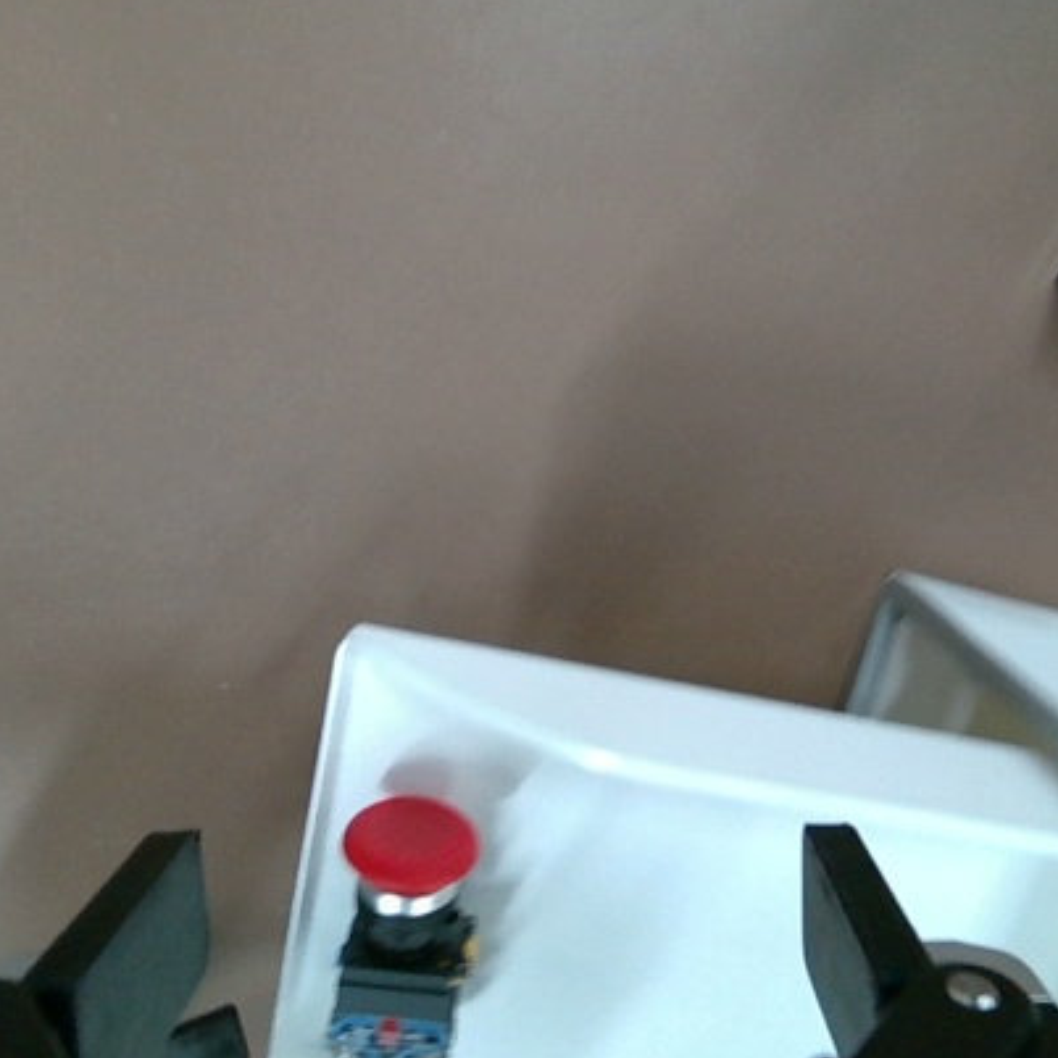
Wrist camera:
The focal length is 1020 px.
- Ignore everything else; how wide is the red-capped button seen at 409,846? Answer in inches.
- 1.5 inches
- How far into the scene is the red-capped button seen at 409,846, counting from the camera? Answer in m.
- 0.283 metres
